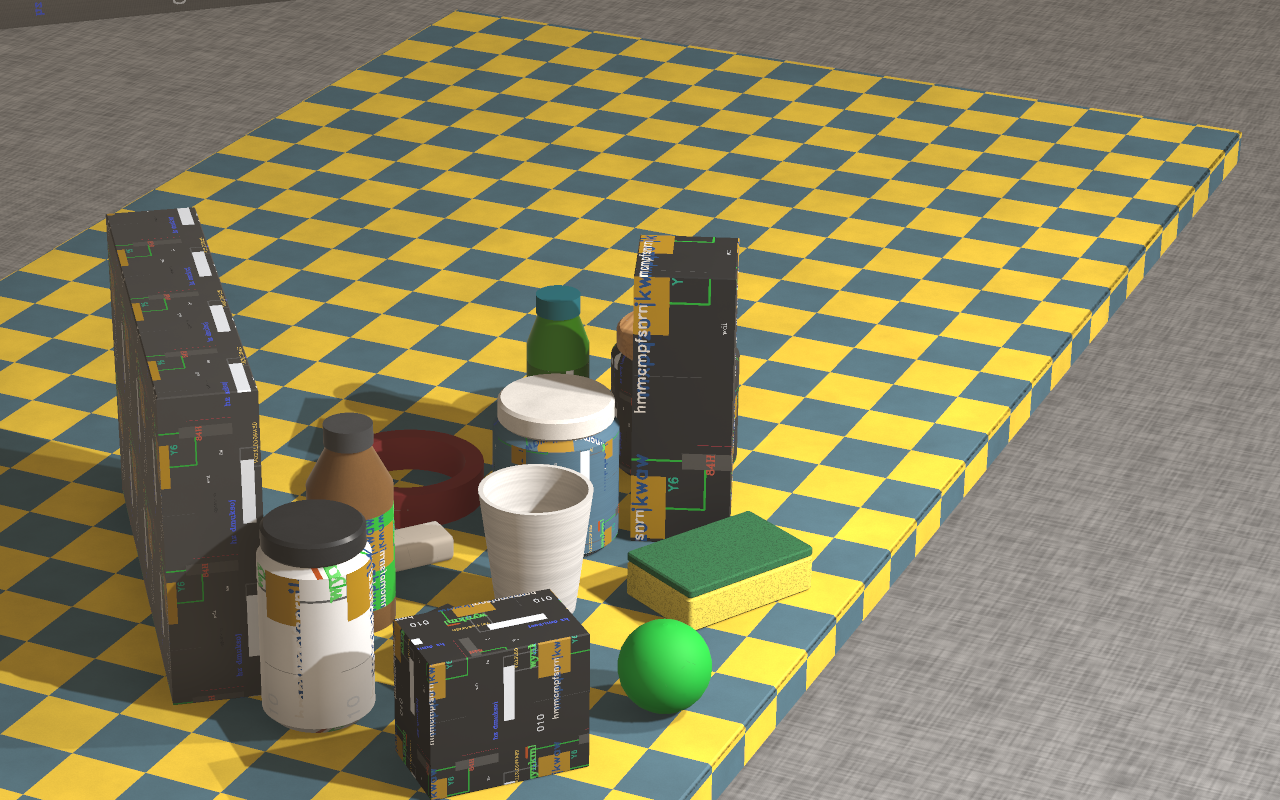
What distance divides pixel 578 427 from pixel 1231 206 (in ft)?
8.828

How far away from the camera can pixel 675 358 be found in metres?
1.987

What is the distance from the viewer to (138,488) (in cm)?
195.6

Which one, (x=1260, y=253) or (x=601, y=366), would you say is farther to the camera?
(x=1260, y=253)

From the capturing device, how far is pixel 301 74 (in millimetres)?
4972

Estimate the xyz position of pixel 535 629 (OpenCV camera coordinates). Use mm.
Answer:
(-58, 127, 1756)

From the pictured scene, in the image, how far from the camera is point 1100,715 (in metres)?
3.200

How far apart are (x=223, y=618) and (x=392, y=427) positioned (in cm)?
38.6

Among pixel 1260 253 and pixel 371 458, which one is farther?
pixel 1260 253

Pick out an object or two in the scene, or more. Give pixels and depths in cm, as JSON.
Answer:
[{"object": "plug", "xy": [422, 545], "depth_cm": 199.9}, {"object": "ball", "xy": [664, 666], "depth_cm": 181.2}]

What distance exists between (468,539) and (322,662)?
0.867 feet

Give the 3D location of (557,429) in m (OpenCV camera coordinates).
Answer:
(-0.051, 0.018, 1.975)

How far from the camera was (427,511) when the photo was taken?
2052mm

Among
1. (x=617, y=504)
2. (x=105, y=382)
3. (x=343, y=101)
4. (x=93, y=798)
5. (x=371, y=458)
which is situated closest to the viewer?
(x=93, y=798)

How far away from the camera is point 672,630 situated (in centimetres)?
182.3

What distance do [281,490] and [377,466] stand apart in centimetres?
22.1

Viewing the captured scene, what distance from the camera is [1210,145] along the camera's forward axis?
8.971 ft

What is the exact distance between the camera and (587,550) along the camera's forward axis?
2.013 meters
